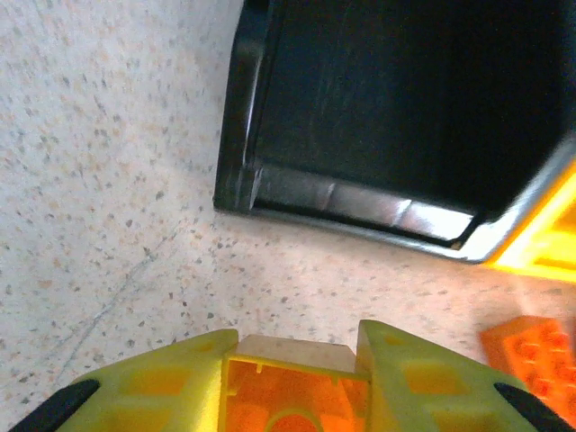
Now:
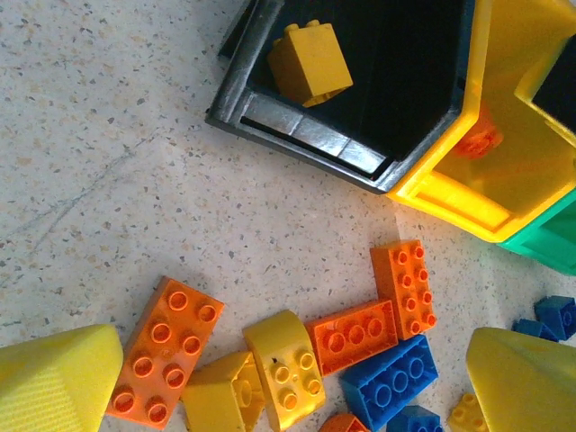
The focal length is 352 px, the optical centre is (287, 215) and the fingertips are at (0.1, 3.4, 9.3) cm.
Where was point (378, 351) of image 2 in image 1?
out of view
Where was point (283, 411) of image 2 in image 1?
out of view
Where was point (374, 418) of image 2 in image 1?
out of view
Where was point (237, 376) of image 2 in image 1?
out of view
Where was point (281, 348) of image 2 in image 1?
out of view
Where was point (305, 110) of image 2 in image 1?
[338, 175]
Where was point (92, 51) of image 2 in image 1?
[107, 152]
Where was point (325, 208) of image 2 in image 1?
[403, 285]
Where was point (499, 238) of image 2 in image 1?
out of view
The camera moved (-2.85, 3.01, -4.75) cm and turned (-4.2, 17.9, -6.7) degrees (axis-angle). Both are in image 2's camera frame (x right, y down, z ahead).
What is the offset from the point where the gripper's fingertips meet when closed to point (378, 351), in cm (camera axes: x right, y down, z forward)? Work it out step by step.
Match in image 1: out of view, so can't triangulate
Depth by eye ≈ 22.8 cm
Right of the camera = (x - centre x) · depth / focal length = (378 - 287) · 22.8 / 352 = 5.9 cm
Down from the camera = (y - centre y) · depth / focal length = (351 - 215) · 22.8 / 352 = 8.8 cm
From the fingertips = (right, down, depth) - fingertips = (5.9, 8.8, 22.8) - (0.1, 3.4, 9.3) = (5.8, 5.4, 13.5) cm
Would closing now pinch that exact spot? no
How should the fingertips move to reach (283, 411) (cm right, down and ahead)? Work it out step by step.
Match in image 1: out of view, so can't triangulate
Depth by eye ≈ 19.0 cm
Right of the camera = (x - centre x) · depth / focal length = (283 - 287) · 19.0 / 352 = -0.2 cm
Down from the camera = (y - centre y) · depth / focal length = (411 - 215) · 19.0 / 352 = 10.6 cm
From the fingertips = (right, down, depth) - fingertips = (-0.2, 10.6, 19.0) - (0.1, 3.4, 9.3) = (-0.3, 7.2, 9.7) cm
Would closing now pinch that exact spot? no
